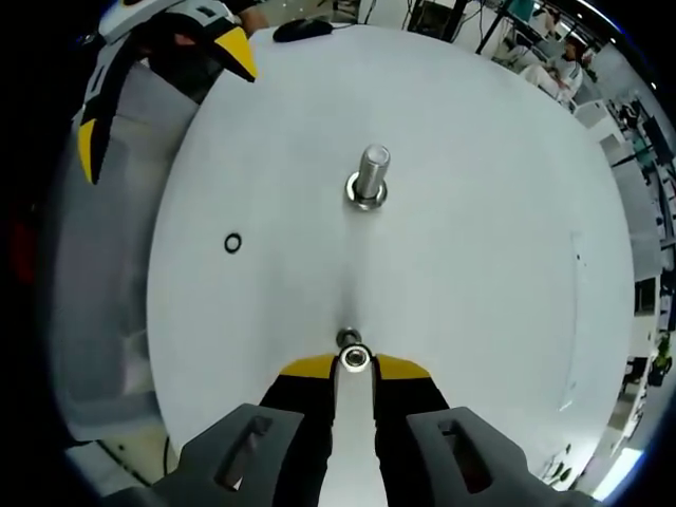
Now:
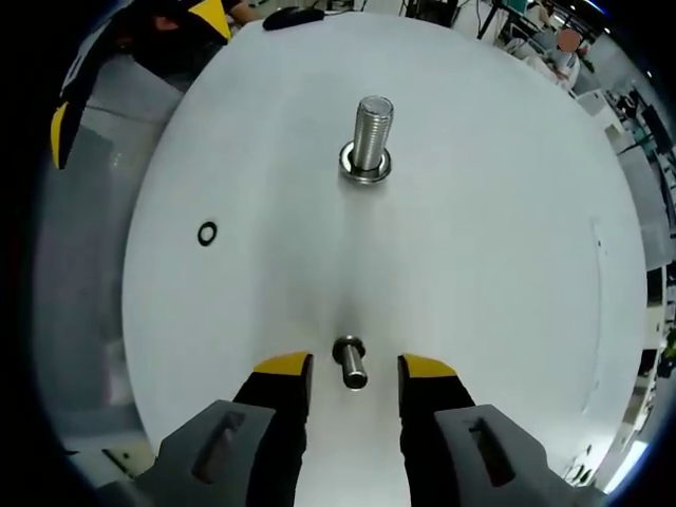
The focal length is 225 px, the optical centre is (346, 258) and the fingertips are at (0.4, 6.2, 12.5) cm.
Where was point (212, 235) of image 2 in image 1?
[237, 244]
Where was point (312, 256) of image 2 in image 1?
[320, 267]
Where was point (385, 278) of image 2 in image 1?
[378, 288]
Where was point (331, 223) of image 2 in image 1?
[336, 240]
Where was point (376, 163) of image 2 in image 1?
[375, 193]
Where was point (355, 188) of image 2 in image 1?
[356, 211]
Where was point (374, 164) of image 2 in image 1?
[373, 193]
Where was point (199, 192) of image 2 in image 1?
[221, 205]
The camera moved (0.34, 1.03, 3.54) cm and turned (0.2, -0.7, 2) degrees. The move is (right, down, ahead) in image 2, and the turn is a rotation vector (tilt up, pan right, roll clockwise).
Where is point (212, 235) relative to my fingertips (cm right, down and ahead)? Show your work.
Same point in image 1: (237, 244)
Lens distortion: too large to triangulate
Depth by eye ≈ 14.4 cm
Right of the camera ≈ -9.8 cm
Down from the camera ≈ -1.7 cm
Offset = (right, down, depth) − fingertips = (-9.8, -1.7, 14.4) − (0.4, 6.2, 12.5) = (-10.2, -7.9, 1.9) cm
Between the fingers? no
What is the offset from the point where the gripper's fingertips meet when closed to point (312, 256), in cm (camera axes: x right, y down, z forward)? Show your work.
Same point in image 1: (320, 267)
Lens distortion: small
Without the rotation = (320, 267) rotated by (-0.2, 0.7, -2) degrees = (323, 269)
Shift in y = 269 − 256 = 13 px
Pixels from centre = 269 − 258 = 11 px
Depth = (focal length × move down − pixels from centre × move ahead) / shift = (225 × 1.03 − 11 × 3.54) / 13 = (231.75 − 38.94) / 13 = 192.81 / 13 = 14.8 cm
Right of the camera = (x − centre x) × depth / focal length = (312 − 346) × 14.8 / 225 = -2.2 cm
Down from the camera = (y − centre y) × depth / focal length = (256 − 258) × 14.8 / 225 = -0.1 cm
Offset = (right, down, depth) − fingertips = (-2.2, -0.1, 14.8) − (0.4, 6.2, 12.5) = (-2.6, -6.3, 2.3) cm
Between the fingers? no
